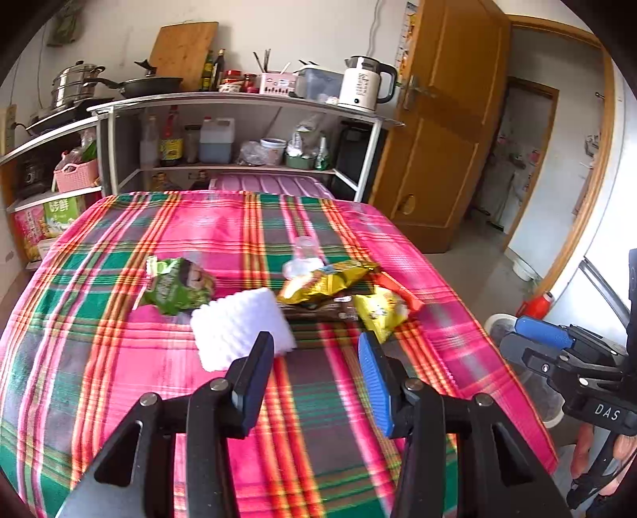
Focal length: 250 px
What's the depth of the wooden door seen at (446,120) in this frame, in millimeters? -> 926
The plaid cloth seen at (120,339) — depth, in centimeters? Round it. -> 15
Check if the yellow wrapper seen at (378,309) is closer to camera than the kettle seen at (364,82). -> yep
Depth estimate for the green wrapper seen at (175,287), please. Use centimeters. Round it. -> 19
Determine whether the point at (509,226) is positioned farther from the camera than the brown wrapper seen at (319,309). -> yep
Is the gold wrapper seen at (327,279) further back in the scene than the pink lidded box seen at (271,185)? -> nope
